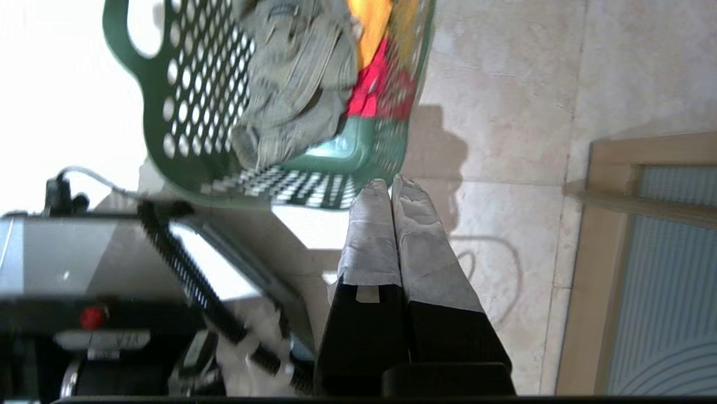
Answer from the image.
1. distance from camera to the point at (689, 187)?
It's about 19.3 in away.
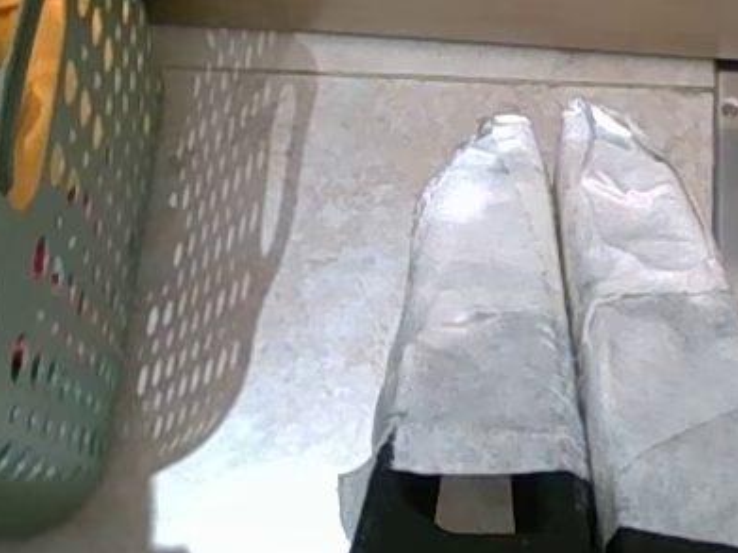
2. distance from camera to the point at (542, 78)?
It's about 33.2 in away.
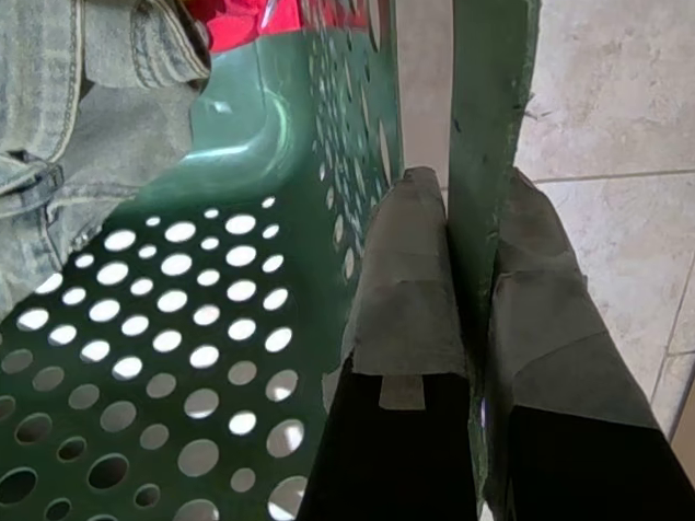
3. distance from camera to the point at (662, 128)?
It's about 21.6 in away.
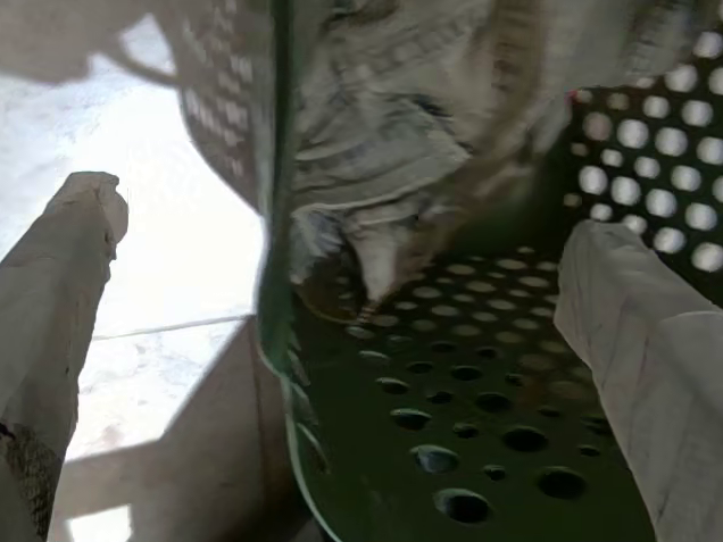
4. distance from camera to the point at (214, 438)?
It's about 24.6 in away.
